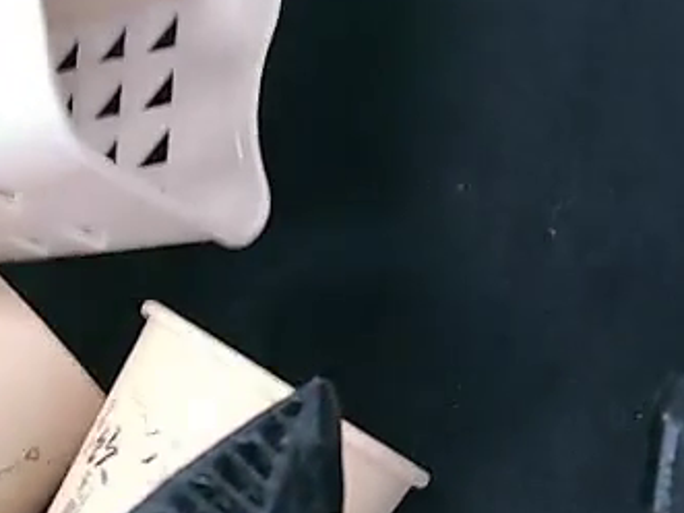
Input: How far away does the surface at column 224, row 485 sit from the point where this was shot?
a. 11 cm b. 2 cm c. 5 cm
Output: a.
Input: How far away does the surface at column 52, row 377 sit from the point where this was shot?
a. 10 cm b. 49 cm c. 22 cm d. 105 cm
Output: c.
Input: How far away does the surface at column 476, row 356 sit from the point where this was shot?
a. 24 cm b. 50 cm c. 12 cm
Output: a.
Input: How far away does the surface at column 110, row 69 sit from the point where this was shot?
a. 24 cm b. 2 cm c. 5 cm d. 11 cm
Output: a.
